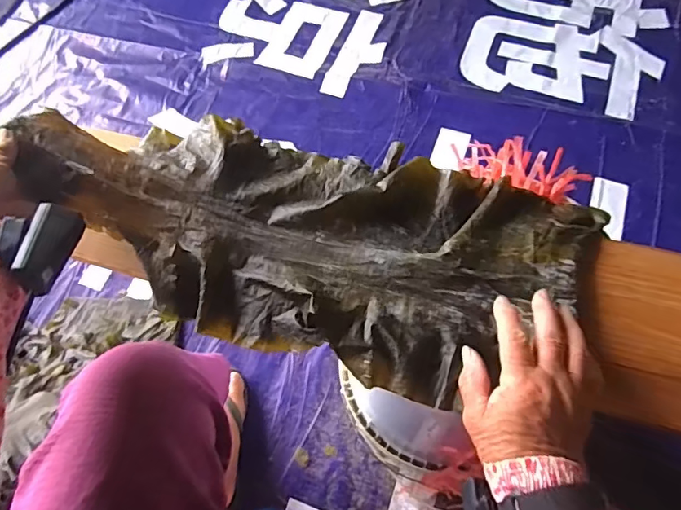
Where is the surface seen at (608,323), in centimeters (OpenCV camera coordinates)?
(23.5, 6.0, 44.3)

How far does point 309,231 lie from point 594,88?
3.143 ft

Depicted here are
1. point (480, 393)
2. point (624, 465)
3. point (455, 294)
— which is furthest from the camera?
point (624, 465)

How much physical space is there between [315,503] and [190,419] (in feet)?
1.37

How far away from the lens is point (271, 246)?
46.6 centimetres

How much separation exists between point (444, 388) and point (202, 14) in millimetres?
1235

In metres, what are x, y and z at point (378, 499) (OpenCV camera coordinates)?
(0.057, 0.377, 0.770)

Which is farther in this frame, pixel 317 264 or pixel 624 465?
pixel 624 465

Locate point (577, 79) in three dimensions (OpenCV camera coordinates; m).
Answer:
(0.534, -0.397, 1.141)

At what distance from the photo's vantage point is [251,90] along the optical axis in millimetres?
1152

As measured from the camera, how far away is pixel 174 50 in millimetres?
1236

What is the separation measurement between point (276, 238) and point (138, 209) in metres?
0.14

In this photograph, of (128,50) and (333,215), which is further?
(128,50)

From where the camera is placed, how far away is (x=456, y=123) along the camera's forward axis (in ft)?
3.62

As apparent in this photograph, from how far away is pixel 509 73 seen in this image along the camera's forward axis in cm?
117.2

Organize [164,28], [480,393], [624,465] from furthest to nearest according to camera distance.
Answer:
[164,28] → [624,465] → [480,393]

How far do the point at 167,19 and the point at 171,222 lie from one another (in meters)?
1.07

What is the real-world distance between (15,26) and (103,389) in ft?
4.40

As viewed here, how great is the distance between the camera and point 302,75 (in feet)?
3.88

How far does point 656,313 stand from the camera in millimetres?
433

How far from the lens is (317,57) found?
1206 millimetres

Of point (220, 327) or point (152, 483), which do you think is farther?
point (220, 327)

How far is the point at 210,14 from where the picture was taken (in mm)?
1293
